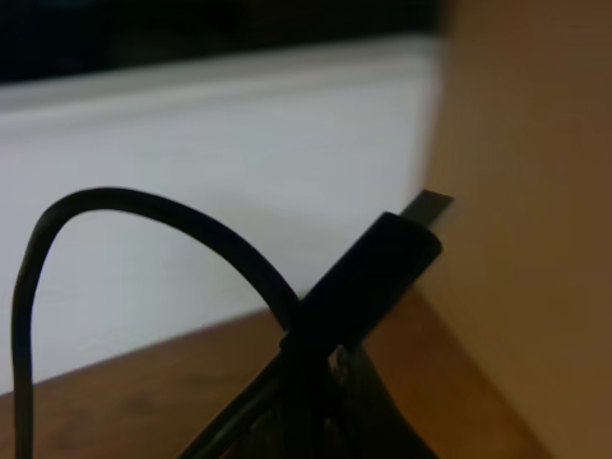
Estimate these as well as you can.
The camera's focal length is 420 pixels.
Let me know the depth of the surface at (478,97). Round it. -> 46 cm.
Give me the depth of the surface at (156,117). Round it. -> 40 cm.
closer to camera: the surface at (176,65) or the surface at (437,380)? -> The surface at (176,65).
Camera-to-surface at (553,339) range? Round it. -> 46 cm.
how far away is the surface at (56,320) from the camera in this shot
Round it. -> 50 cm.
